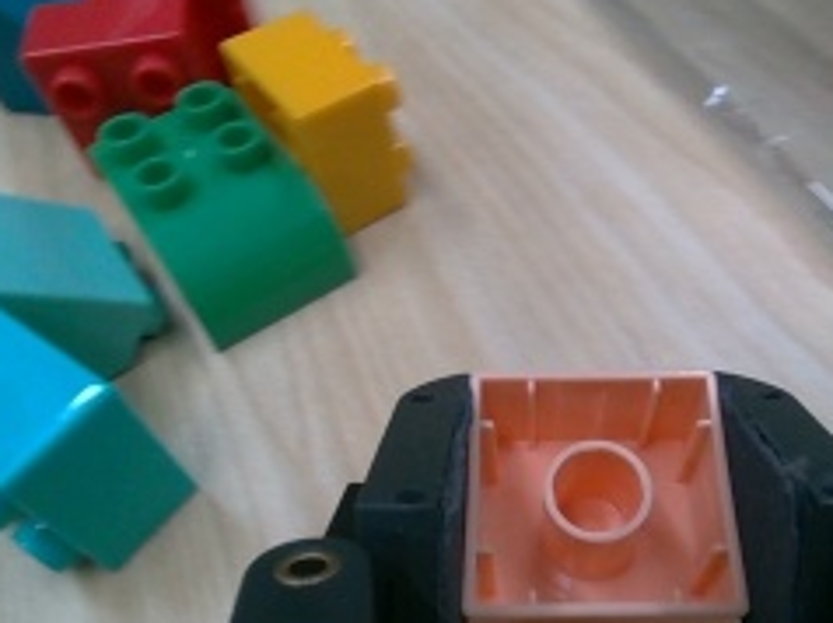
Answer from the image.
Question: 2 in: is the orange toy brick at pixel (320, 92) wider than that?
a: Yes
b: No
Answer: b

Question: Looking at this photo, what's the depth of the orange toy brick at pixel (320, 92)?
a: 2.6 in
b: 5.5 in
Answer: b

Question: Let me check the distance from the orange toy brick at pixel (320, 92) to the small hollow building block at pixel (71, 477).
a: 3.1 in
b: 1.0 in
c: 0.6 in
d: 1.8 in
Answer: a

